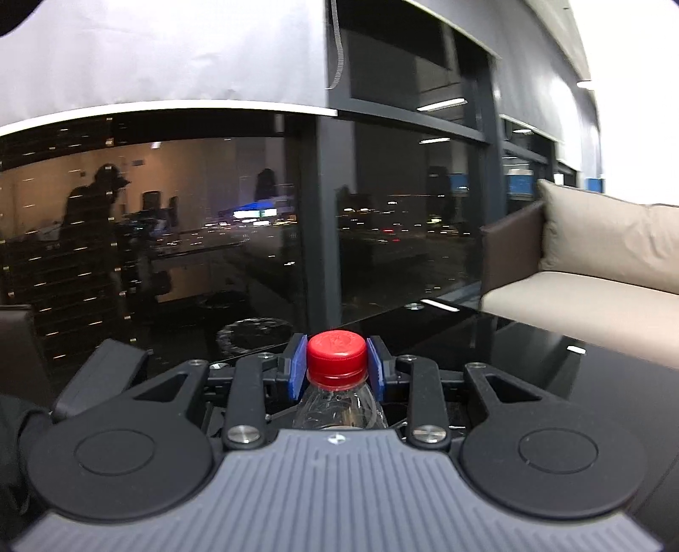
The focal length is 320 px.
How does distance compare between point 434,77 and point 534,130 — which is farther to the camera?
point 534,130

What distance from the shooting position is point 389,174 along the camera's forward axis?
1549 mm

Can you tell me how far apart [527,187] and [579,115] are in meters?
1.258

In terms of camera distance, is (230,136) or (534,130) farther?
(534,130)

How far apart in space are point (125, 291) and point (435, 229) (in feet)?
5.354

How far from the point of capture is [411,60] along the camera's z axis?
1.432 meters

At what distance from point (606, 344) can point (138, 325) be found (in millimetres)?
1549

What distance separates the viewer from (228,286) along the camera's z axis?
1252 millimetres

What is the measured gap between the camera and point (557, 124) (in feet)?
6.582

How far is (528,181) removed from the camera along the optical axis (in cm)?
223.4

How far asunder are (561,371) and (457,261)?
1658 millimetres

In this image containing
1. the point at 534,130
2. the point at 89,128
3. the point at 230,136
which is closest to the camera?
the point at 89,128

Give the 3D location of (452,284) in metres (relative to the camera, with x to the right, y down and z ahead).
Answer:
(0.739, 0.081, 2.013)

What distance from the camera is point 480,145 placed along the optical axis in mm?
1863

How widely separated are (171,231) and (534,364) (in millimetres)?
1198

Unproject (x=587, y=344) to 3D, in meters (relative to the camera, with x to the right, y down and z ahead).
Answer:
(0.480, 0.139, 0.466)

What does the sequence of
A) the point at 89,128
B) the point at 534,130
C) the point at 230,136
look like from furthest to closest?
1. the point at 534,130
2. the point at 230,136
3. the point at 89,128

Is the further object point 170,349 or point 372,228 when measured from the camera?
point 372,228

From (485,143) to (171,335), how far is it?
2.084 metres

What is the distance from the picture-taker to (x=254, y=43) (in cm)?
85.9

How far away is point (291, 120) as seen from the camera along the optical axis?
1227mm

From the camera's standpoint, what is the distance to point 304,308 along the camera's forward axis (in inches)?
57.49

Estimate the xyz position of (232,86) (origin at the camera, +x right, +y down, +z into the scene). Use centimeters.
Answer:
(-35.3, -61.0, 87.0)
